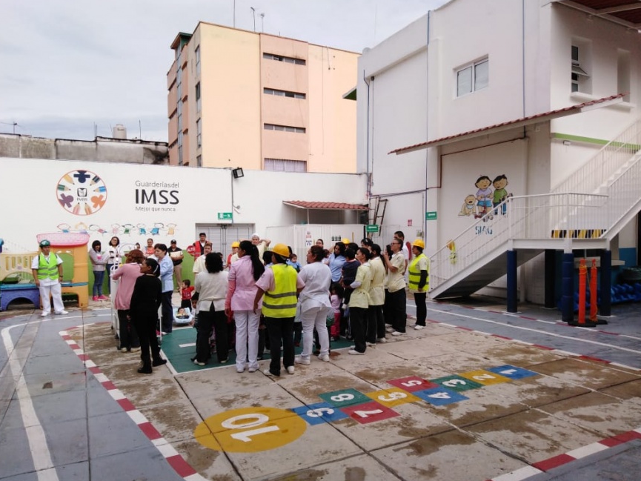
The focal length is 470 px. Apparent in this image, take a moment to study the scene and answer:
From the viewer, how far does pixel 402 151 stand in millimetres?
14932

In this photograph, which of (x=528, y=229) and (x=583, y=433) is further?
(x=528, y=229)

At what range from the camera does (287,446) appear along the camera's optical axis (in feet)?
13.8

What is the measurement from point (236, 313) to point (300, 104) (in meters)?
26.4

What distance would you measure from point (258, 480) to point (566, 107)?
12174 mm

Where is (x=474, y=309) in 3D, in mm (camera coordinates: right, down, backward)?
(3865, 1728, -11758)

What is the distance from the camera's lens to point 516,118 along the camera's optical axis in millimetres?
12708

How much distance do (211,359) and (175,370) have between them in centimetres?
67

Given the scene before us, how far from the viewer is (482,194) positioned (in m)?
13.8

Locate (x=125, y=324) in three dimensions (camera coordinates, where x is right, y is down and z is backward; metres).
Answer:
(-3.16, 1.37, -7.55)

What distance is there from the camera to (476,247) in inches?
539

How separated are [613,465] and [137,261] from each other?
652 centimetres

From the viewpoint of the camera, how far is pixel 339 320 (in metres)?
8.55

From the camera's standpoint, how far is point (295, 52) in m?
30.8

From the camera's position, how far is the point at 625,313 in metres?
10.8

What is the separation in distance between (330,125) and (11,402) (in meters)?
28.7

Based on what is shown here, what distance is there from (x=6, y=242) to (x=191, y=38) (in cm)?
2103

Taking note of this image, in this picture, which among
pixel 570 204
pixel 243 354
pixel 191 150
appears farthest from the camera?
pixel 191 150

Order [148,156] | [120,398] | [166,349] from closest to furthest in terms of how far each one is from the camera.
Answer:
[120,398], [166,349], [148,156]

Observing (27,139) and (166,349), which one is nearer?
(166,349)

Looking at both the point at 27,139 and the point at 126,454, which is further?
the point at 27,139

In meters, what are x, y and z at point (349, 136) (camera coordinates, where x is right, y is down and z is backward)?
(2.03, -7.30, -32.97)

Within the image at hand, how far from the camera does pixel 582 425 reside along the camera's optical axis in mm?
4699
